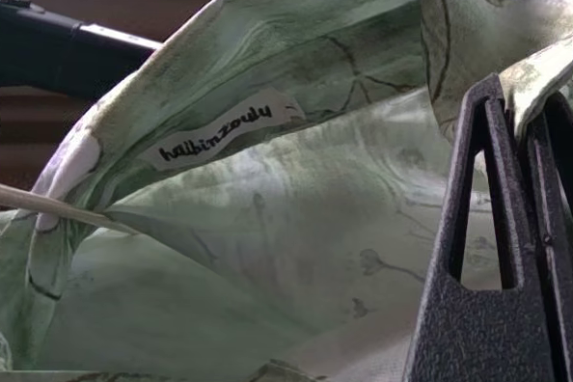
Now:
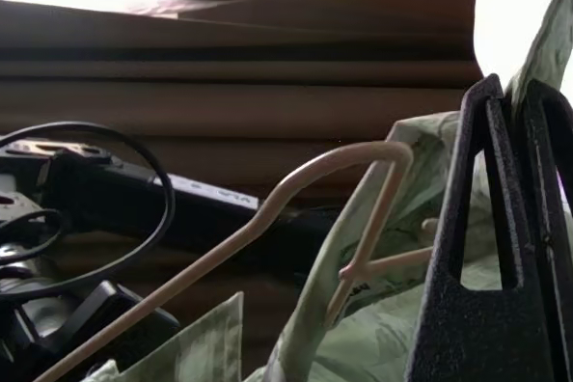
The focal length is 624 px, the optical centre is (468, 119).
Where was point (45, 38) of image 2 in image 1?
out of view
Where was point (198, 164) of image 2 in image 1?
[171, 16]
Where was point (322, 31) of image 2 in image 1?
out of view
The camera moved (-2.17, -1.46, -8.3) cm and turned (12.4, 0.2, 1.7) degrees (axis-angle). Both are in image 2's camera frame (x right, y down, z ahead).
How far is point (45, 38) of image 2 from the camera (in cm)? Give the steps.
In image 1: out of view, so can't triangulate
Depth ≈ 132.7 cm
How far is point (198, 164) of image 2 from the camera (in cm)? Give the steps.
In image 1: (171, 16)
Lens distortion: small
Corrected for the turn = (171, 16) rotated by (-12.4, -0.2, -1.7) degrees = (171, 161)
Parallax in x = 171 − 198 = -27 px
Pixels from centre = 171 − 468 = -297 px
Depth = (focal length × move right − pixels from centre × move ahead) / parallax = (624 × (-2.17) − (-297) × (-8.3)) / (-27) = (-1354.08 − 2465.1) / (-27) = -3819.18 / (-27) = 141.5 cm
